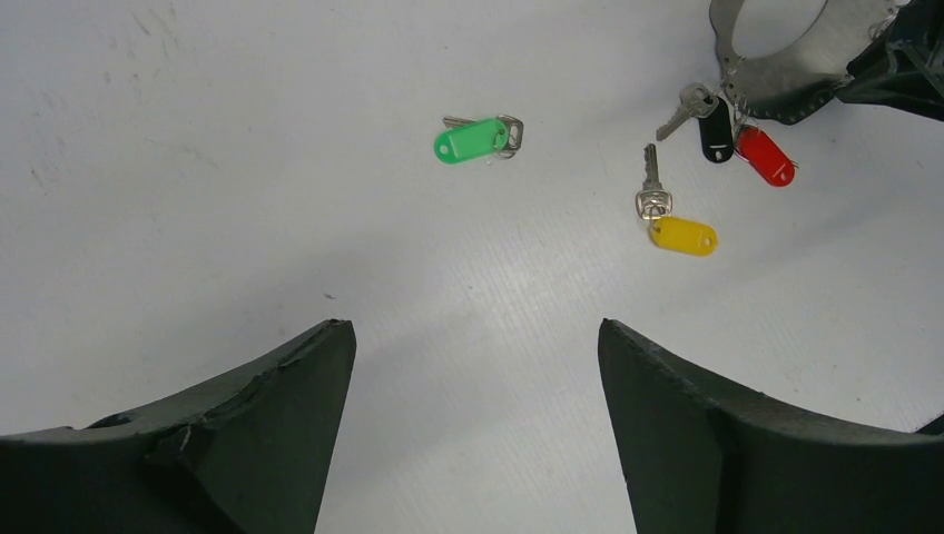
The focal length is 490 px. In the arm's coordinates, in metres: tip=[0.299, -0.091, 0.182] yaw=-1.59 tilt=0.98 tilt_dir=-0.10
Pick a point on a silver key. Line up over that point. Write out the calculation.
Silver key: at (688, 108)
Spot straight below the gripper: (445, 324)
Error right in the image ≈ 0.169 m
Error up in the image ≈ 0.152 m
Image right, in the arm's axes = (cos(yaw), sin(yaw)) = (cos(-1.59), sin(-1.59)) = (-0.019, -1.000)
Image up, in the arm's axes = (-sin(yaw), cos(yaw)) = (1.000, -0.019)
Move = error right × image right + error up × image up = 0.169 × (-0.019, -1.000) + 0.152 × (1.000, -0.019) = (0.149, -0.172) m
New position = tip + move = (0.299, -0.091) + (0.149, -0.172) = (0.448, -0.263) m
Distance to move = √(0.149² + (-0.172)²) = 0.228 m
Lined up already (within 0.02 m)? 0.228 ≥ 0.02, so no
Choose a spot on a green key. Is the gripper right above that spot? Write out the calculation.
Green key: at (473, 140)
Spot straight below the gripper: (445, 324)
Error right in the image ≈ 0.017 m
Error up in the image ≈ 0.119 m
Image right, in the arm's axes = (cos(yaw), sin(yaw)) = (cos(-1.59), sin(-1.59)) = (-0.019, -1.000)
Image up, in the arm's axes = (-sin(yaw), cos(yaw)) = (1.000, -0.019)
Move = error right × image right + error up × image up = 0.017 × (-0.019, -1.000) + 0.119 × (1.000, -0.019) = (0.119, -0.019) m
New position = tip + move = (0.299, -0.091) + (0.119, -0.019) = (0.418, -0.110) m
Distance to move = √(0.119² + (-0.019)²) = 0.121 m
Lined up (within 0.02 m)? 0.121 ≥ 0.02, so no
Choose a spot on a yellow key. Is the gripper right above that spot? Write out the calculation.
Yellow key: at (681, 235)
Spot straight below the gripper: (445, 324)
Error right in the image ≈ 0.161 m
Error up in the image ≈ 0.061 m
Image right, in the arm's axes = (cos(yaw), sin(yaw)) = (cos(-1.59), sin(-1.59)) = (-0.019, -1.000)
Image up, in the arm's axes = (-sin(yaw), cos(yaw)) = (1.000, -0.019)
Move = error right × image right + error up × image up = 0.161 × (-0.019, -1.000) + 0.061 × (1.000, -0.019) = (0.058, -0.162) m
New position = tip + move = (0.299, -0.091) + (0.058, -0.162) = (0.357, -0.253) m
Distance to move = √(0.058² + (-0.162)²) = 0.172 m
Lined up (within 0.02 m)? 0.172 ≥ 0.02, so no
